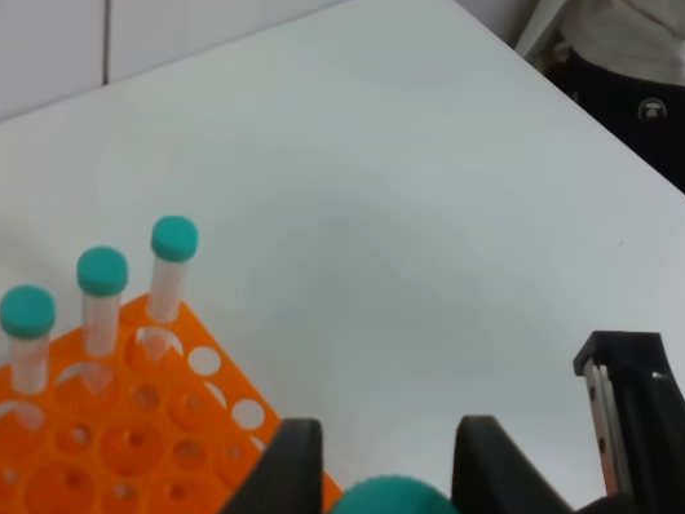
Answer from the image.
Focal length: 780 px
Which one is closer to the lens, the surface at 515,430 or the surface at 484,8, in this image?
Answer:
surface at 515,430
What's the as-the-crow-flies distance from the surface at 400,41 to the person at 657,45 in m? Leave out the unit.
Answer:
0.399
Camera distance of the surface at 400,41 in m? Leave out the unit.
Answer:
0.622
